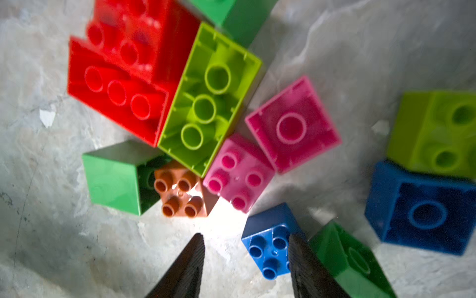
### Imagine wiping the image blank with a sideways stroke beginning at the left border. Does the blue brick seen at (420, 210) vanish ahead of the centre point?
No

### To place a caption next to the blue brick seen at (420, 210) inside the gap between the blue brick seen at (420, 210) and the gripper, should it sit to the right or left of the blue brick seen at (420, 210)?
Left

